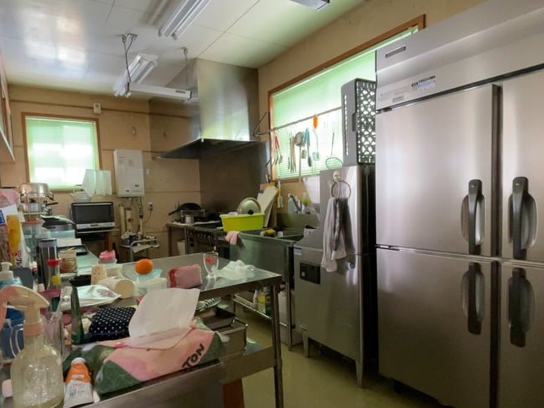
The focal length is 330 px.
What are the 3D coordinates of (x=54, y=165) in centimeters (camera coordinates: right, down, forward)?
(-291, -50, 422)

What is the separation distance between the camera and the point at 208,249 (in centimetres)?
382

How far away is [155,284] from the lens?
138cm

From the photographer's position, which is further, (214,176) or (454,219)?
(214,176)

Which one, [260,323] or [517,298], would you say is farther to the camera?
[260,323]

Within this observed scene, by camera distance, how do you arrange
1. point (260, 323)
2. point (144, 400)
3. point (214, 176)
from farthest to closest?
point (214, 176) → point (260, 323) → point (144, 400)

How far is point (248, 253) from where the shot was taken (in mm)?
3129

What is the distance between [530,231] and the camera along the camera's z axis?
147cm

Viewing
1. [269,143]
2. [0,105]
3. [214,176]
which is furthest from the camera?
[214,176]

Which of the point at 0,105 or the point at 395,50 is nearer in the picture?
the point at 395,50

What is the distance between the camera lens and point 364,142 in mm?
2333

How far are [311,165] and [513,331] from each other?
218 centimetres

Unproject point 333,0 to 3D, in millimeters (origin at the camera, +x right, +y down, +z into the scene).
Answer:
(481, -1638, 2792)

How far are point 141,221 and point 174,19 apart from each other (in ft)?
9.51

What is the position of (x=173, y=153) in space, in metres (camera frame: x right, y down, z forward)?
(-1.34, -0.67, 4.38)

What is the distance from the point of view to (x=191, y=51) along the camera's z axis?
3486mm

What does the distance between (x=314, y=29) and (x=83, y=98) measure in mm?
3193

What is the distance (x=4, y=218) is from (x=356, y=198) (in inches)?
71.4

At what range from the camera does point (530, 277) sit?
1.47 meters

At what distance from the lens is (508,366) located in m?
1.53

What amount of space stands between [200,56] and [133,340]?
11.5ft

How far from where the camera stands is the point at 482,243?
161cm

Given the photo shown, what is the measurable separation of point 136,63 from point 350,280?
2.84 metres
